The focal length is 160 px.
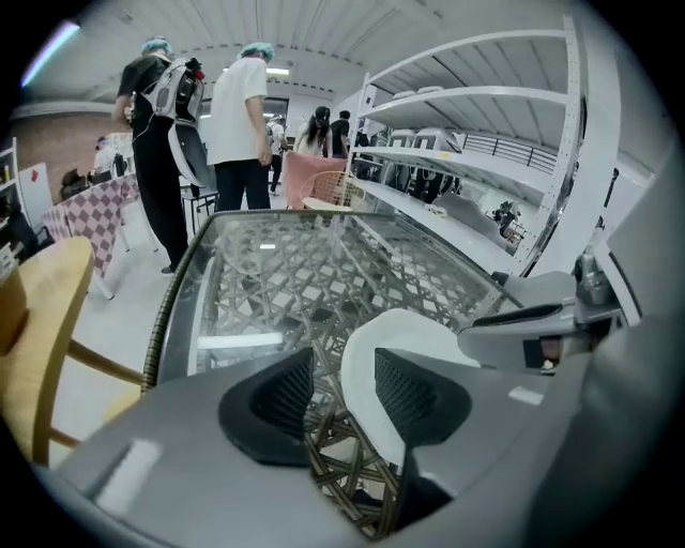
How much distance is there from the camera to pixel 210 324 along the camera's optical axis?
13.8 cm

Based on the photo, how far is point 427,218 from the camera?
0.914 metres

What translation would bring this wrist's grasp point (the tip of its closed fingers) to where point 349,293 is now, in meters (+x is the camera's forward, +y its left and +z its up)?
(0.113, -0.004, 0.024)

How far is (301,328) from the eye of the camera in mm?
166

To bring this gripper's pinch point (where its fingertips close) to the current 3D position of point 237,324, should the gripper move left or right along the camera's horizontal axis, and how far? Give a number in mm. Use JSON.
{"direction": "left", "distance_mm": 117}

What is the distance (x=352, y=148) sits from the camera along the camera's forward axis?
5.315ft

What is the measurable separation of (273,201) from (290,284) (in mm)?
3180

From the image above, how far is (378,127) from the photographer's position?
13.251ft

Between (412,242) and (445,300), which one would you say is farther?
(412,242)

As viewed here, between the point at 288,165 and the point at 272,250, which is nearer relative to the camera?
the point at 272,250

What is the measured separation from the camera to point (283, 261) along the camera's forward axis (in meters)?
0.249

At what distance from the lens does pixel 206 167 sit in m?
1.379

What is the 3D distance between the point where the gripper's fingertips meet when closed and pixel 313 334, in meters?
0.065

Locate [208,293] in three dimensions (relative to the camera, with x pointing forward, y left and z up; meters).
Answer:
(0.165, 0.163, -0.026)

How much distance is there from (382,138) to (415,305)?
73.54 inches

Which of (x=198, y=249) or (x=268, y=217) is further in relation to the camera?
(x=268, y=217)

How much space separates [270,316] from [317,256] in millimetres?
142

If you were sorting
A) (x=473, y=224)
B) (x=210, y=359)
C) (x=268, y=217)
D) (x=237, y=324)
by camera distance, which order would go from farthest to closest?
(x=473, y=224) > (x=268, y=217) > (x=237, y=324) > (x=210, y=359)

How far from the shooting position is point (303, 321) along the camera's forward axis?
0.172 m

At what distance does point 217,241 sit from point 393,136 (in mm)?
1745

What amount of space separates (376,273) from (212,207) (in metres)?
2.921

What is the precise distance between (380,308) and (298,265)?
0.139 m

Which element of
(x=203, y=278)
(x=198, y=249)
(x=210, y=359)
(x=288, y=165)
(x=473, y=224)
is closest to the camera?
(x=210, y=359)

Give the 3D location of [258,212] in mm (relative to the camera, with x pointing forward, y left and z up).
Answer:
(380, 214, 156)

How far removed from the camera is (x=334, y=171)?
4.452ft

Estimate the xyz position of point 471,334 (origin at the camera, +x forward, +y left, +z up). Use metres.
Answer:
(0.100, -0.100, -0.048)

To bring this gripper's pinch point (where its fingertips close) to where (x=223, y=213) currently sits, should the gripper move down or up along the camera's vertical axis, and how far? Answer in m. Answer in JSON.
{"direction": "up", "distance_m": 0.200}
